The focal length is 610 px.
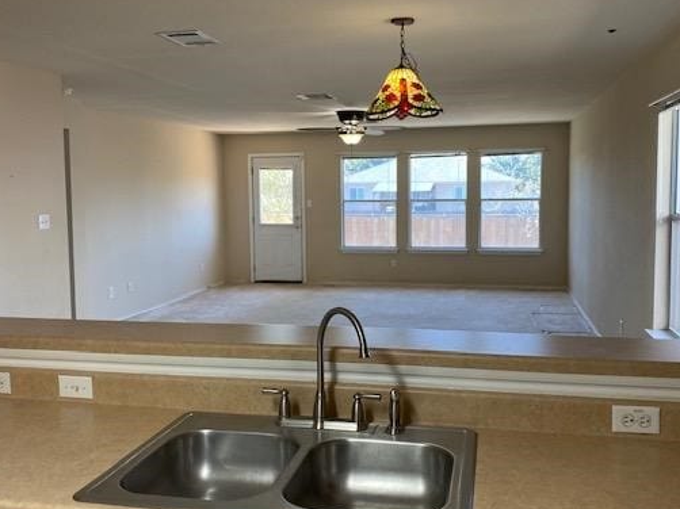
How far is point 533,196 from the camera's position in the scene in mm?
9042

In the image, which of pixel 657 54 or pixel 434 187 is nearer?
pixel 657 54

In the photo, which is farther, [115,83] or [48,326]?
[115,83]

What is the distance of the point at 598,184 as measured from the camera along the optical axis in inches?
242

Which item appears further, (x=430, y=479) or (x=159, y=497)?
(x=430, y=479)

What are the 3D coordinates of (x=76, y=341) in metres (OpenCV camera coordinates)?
(-0.79, 0.26, 1.87)

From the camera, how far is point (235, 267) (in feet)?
34.1

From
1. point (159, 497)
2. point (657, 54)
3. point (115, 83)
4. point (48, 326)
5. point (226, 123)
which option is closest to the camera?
point (159, 497)

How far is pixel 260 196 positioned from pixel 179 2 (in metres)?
7.18

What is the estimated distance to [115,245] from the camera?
23.4 feet

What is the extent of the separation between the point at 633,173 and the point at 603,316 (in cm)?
180

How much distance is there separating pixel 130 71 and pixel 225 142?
538 cm

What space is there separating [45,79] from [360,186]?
5641 millimetres

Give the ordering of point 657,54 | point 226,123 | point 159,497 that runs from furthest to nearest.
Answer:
1. point 226,123
2. point 657,54
3. point 159,497

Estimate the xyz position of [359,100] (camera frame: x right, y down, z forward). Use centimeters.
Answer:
(21, -165, 649)

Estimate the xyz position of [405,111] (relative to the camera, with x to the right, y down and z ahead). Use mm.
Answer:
(394, -857, 3624)

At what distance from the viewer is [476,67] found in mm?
4656

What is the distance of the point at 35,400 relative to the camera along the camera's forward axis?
1.91 m

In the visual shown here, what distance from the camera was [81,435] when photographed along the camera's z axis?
5.31 feet

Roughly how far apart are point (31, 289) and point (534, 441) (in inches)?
162

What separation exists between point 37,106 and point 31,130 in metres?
0.24

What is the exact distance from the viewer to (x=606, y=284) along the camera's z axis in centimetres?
569

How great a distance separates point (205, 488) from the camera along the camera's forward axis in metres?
1.64
